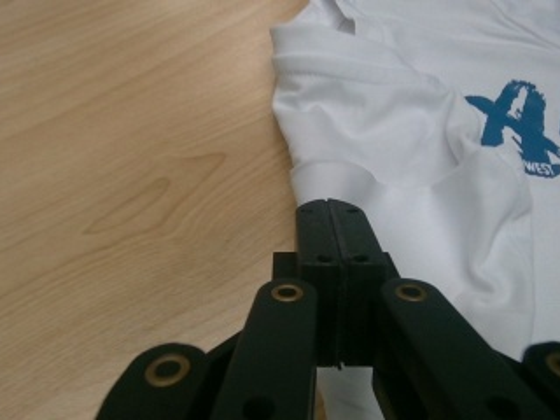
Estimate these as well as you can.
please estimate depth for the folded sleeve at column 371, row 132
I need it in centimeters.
16
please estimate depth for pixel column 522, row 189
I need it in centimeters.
15
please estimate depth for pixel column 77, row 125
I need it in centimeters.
17
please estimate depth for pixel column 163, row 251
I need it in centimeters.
14
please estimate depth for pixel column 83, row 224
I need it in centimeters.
14
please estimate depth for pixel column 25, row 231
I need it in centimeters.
14
